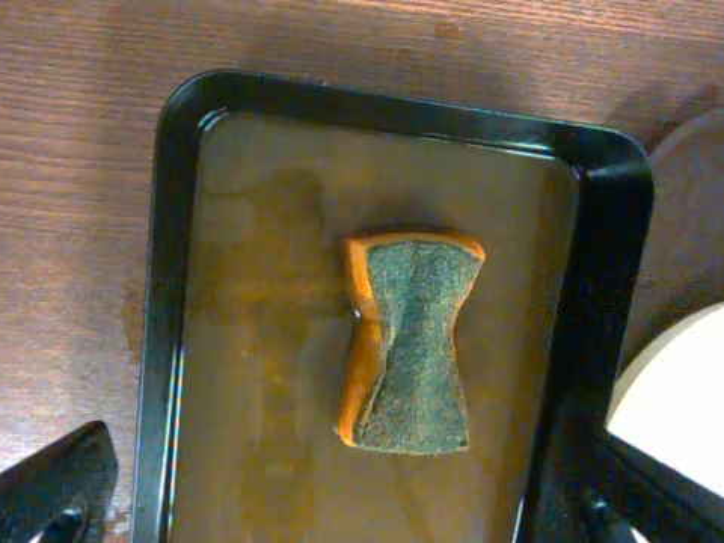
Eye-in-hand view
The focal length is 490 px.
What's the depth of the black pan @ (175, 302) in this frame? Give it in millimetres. 208
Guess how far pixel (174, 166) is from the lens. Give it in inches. 7.4
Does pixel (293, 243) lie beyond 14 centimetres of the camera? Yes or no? yes
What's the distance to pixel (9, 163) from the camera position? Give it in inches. 7.8
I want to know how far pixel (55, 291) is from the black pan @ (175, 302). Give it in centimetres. 5.4
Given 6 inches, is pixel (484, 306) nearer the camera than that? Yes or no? no
